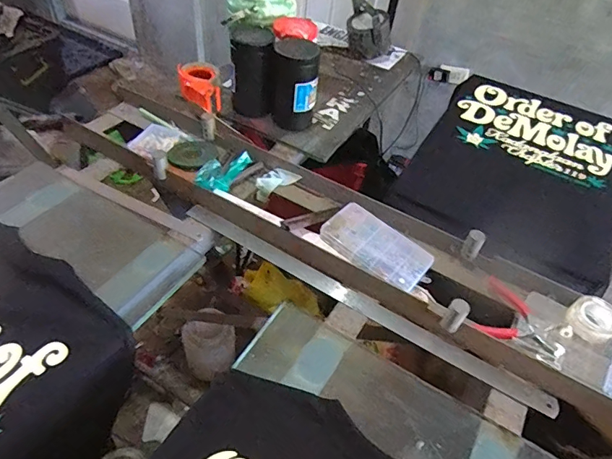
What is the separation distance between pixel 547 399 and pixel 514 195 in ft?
1.403

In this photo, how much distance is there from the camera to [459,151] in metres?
0.972

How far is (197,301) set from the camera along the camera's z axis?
61.87 inches

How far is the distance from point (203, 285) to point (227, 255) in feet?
0.823

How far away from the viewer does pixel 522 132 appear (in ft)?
3.491

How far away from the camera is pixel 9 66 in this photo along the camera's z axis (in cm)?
229.8

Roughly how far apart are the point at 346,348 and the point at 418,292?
15.9 cm

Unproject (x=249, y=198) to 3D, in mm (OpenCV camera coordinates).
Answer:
(-109, -60, 838)

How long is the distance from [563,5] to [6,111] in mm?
2563

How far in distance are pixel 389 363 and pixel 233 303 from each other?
3.488 ft

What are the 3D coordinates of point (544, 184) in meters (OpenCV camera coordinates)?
(0.503, -0.095, 0.918)

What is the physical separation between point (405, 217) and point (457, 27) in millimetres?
1473

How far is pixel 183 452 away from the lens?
1.627 feet

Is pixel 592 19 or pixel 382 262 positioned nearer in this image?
pixel 382 262

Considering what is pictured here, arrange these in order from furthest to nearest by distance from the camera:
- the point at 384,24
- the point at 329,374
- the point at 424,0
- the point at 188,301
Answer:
1. the point at 424,0
2. the point at 188,301
3. the point at 384,24
4. the point at 329,374

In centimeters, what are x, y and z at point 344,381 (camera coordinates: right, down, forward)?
(5.2, 20.6, 58.8)

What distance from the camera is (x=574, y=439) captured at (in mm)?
1337

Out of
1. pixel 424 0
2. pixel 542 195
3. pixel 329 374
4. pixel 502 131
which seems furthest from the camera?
pixel 424 0

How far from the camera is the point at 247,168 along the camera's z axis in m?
0.860

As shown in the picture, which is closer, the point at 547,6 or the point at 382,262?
the point at 382,262

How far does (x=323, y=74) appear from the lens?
1216mm

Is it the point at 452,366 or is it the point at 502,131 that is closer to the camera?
the point at 452,366

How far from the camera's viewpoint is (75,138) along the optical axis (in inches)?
36.22
